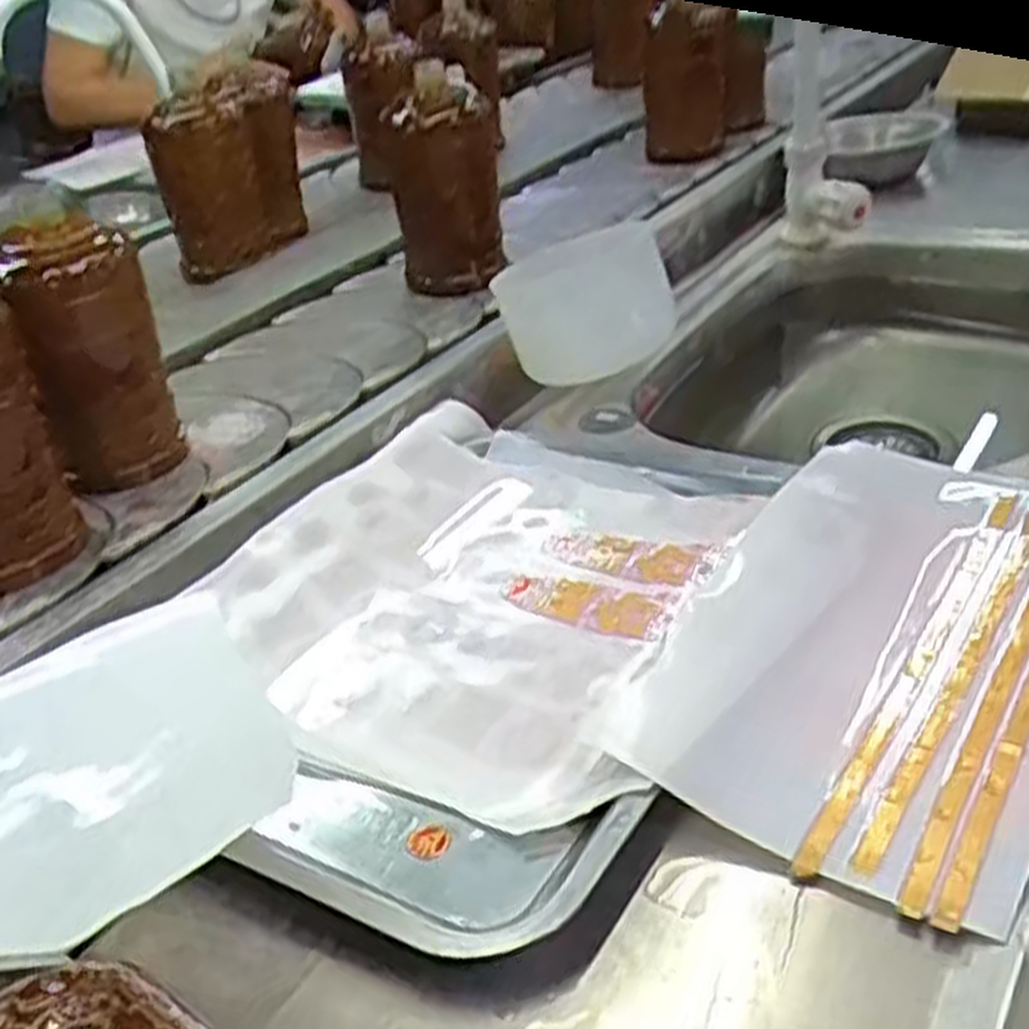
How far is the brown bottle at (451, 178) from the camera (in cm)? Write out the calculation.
Edge pixels: (425, 58), (462, 295)
Actual size ≈ 21.2 cm
Size in the image = √((462 − 425)² + (295 − 58)²) = 240 px
Focal length ≈ 1090 px
Distance = focal length × actual size / size in the image = 1090 × 21.2 / 240 = 96.3 cm
